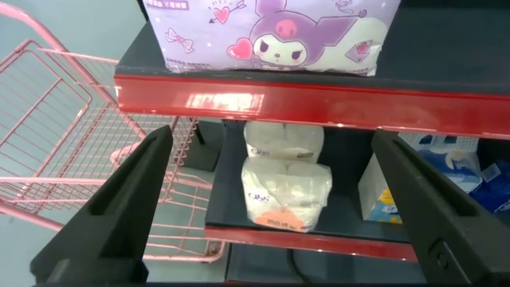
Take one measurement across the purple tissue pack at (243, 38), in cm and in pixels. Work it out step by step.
Physical size ≈ 18.5 cm
Opposite edges: (157, 38), (384, 38)
Size in pixels = 384 − 157 = 227 px
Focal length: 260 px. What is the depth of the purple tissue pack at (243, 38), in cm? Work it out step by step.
Depth = focal length × physical size ÷ size in pixels = 260 × 18.5 ÷ 227 = 21.2 cm
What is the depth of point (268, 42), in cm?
20.5
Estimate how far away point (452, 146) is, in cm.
43.0
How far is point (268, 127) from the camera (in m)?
0.535
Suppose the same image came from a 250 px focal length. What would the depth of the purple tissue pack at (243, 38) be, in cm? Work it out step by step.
Depth = focal length × physical size ÷ size in pixels = 250 × 18.5 ÷ 227 = 20.4 cm
